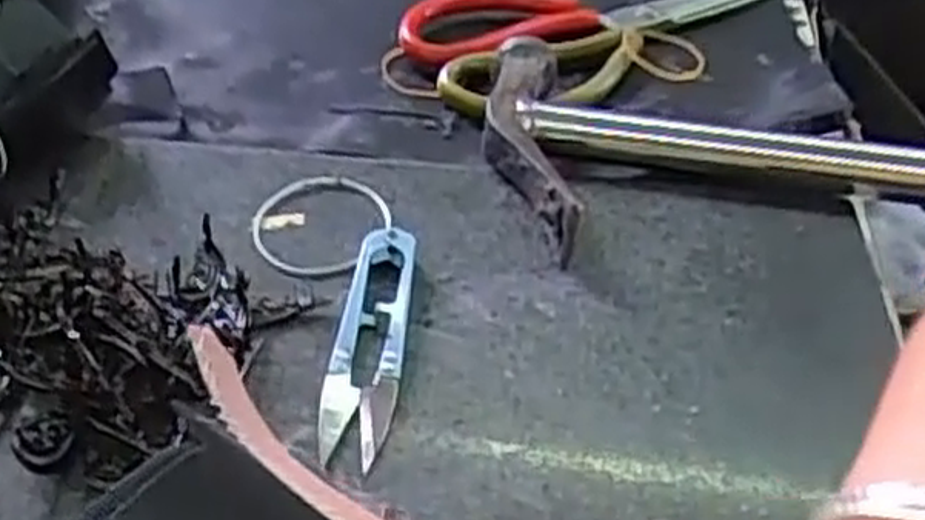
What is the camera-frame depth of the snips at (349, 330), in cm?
37.9
